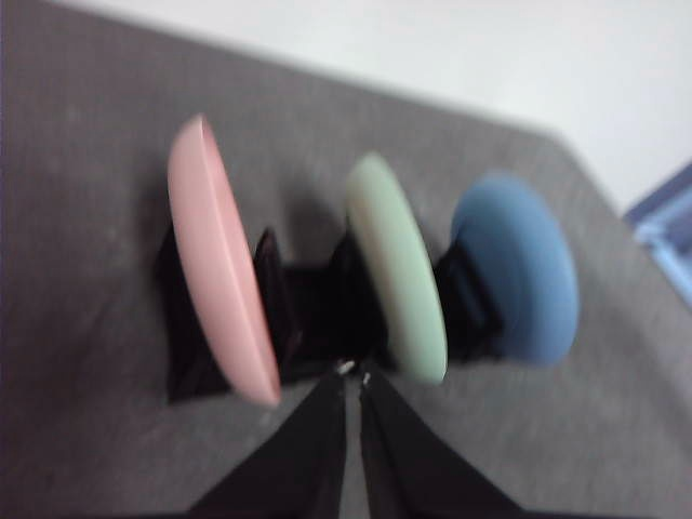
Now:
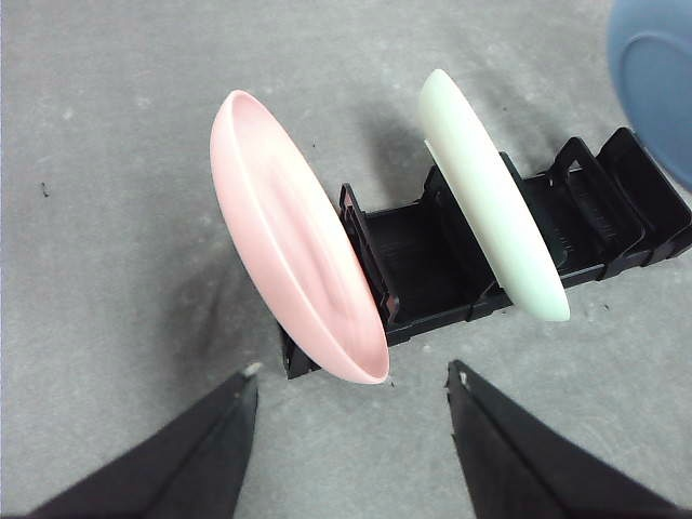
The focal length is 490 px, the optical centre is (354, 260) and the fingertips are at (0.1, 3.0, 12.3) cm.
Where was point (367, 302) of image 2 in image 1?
[265, 338]
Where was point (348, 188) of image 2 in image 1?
[271, 233]
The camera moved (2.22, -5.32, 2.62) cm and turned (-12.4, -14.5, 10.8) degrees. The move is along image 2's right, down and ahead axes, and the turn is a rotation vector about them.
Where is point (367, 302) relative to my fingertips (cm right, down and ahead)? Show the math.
Match in image 1: (265, 338)
Lens distortion: small
With the camera's turn undone = (265, 338) rotated by (12.4, 14.5, -10.8) degrees = (396, 234)
Parallax in y = 234 - 302 = -68 px
Pixels from centre = 234 - 260 = -26 px
Depth = (focal length * move down - pixels from centre * move ahead) / parallax = (490 * (-5.32) - (-26) * 2.62) / (-68) = (-2606.8 - (-68.12)) / (-68) = -2538.68 / (-68) = 37.3 cm
Right of the camera = (x - centre x) * depth / focal length = (367 - 354) * 37.3 / 490 = 1.0 cm
Down from the camera = (y - centre y) * depth / focal length = (302 - 260) * 37.3 / 490 = 3.2 cm
From the fingertips = (right, down, depth) - fingertips = (1.0, 3.2, 37.3) - (0.1, 3.0, 12.3) = (0.9, 0.2, 25.0) cm
Between the fingers? no
